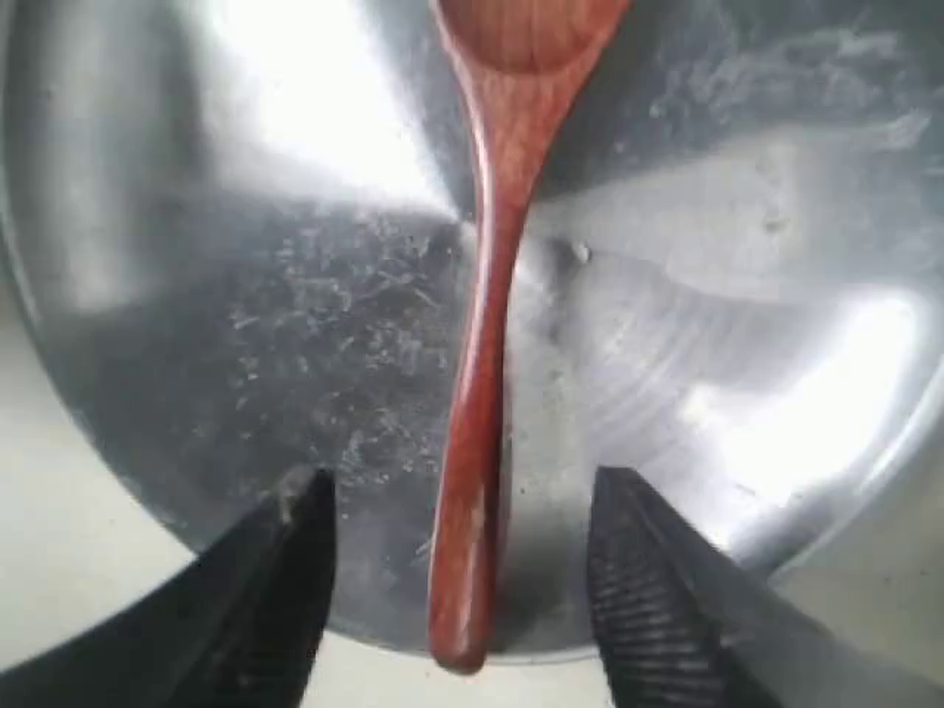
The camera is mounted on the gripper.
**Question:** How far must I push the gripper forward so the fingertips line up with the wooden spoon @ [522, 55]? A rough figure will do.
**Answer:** That'd be 3 cm.

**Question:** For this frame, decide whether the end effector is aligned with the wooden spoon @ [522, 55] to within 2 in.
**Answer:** No.

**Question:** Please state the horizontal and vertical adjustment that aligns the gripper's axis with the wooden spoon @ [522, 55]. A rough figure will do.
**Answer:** The gripper should go 1 cm right and 7 cm up.

